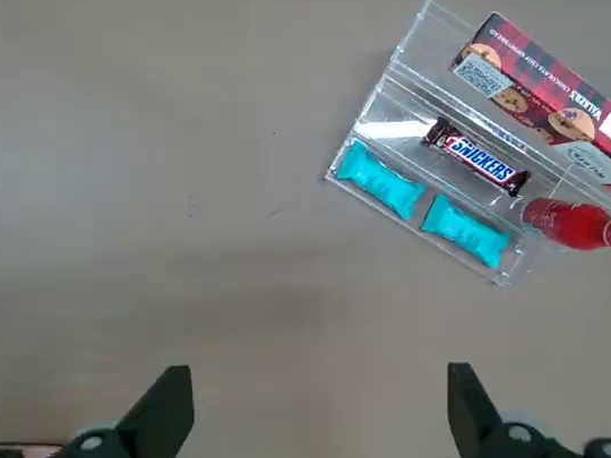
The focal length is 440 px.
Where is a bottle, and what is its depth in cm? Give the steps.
Location: (584, 226)
Edge pixels: (580, 249), (586, 203)
Span in pixels = √((586 - 580)² + (249 - 203)²) = 46 px
True span ≈ 4.9 cm
Distance from the camera = focal length · true span / span in pixels = 440 · 4.9 / 46 = 46.9 cm
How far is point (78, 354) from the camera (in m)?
0.661
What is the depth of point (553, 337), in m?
0.673
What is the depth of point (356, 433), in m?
0.680
